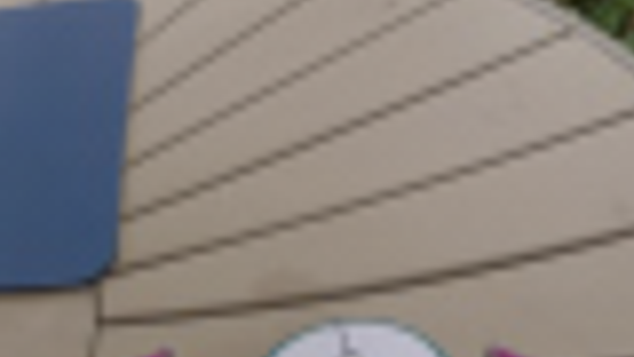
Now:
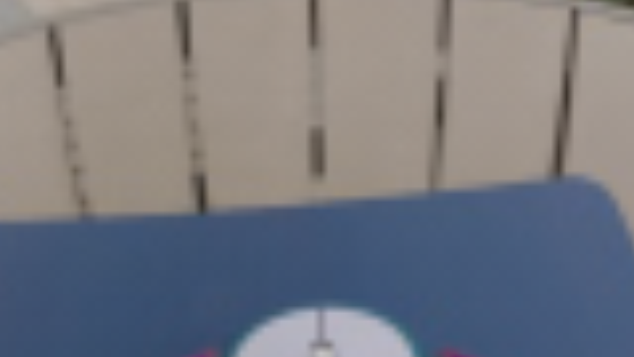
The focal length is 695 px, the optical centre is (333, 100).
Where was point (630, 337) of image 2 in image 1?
[106, 64]
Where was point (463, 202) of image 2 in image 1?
[48, 8]
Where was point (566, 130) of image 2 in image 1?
out of view
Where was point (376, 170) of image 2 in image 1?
[13, 1]
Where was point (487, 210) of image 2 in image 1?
[60, 11]
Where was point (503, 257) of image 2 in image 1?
[53, 31]
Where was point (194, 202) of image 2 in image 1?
out of view
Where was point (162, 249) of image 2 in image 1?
out of view
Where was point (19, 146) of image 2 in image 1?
out of view
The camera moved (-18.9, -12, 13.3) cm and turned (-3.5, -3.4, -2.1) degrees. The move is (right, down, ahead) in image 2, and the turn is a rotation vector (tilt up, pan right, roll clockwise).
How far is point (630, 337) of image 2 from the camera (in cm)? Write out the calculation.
Same point in image 1: (106, 64)
Lens distortion: too large to triangulate
Depth ~ 20.4 cm
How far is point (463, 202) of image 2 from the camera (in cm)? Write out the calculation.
Same point in image 1: (48, 8)
Lens distortion: too large to triangulate
Depth ~ 25.2 cm
